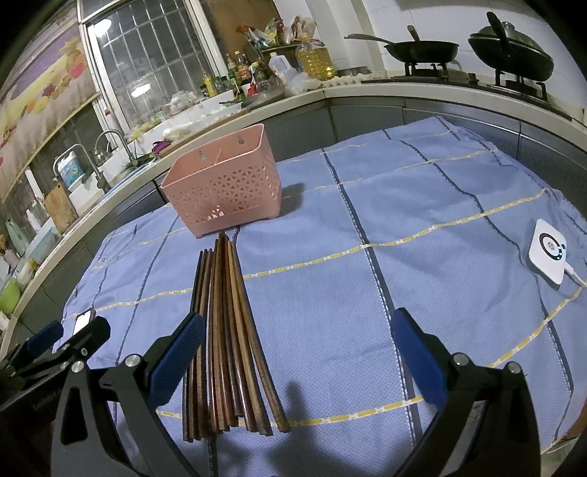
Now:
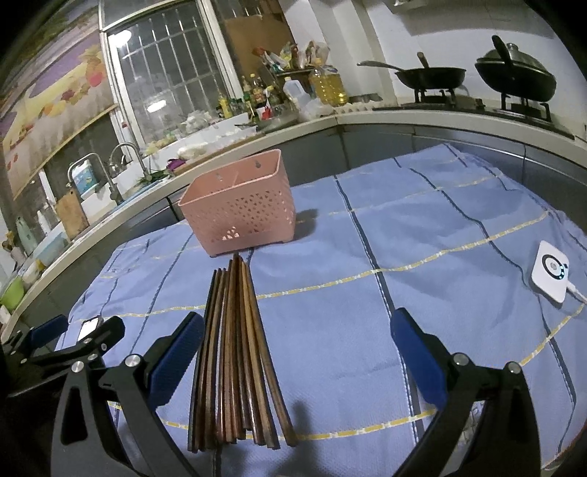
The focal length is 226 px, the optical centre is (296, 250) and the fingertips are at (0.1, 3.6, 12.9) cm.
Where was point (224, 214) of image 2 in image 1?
[208, 193]
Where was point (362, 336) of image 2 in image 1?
[352, 316]
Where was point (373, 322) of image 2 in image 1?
[363, 301]
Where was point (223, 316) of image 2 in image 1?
[210, 298]
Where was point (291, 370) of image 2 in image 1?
[279, 353]
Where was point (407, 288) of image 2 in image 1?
[398, 265]
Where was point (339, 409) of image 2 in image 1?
[331, 393]
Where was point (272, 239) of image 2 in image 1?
[257, 215]
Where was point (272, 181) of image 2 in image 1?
[254, 156]
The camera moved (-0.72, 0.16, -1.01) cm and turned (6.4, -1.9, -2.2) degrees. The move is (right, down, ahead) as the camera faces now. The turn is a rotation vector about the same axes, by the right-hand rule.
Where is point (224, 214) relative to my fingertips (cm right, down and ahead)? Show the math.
Match in image 1: (208, 193)
Lens distortion: small
With the camera's turn undone = (208, 193) rotated by (-6.4, 1.9, 2.2) degrees = (220, 217)
Parallax in x = 220 − 224 = -4 px, too small to triangulate
Estimated depth ≈ 31.0 cm
Right of the camera ≈ -10.3 cm
Down from the camera ≈ -5.2 cm
Offset = (right, down, depth) − fingertips = (-10.3, -5.2, 31.0) − (0.1, 3.6, 12.9) = (-10.4, -8.8, 18.1) cm
Between the fingers? no
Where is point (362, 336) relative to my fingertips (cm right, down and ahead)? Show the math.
Match in image 1: (352, 316)
Lens distortion: too large to triangulate
Estimated depth ≈ 18.5 cm
Right of the camera ≈ 5.9 cm
Down from the camera ≈ 7.6 cm
Offset = (right, down, depth) − fingertips = (5.9, 7.6, 18.5) − (0.1, 3.6, 12.9) = (5.8, 4.0, 5.6) cm
Between the fingers? no
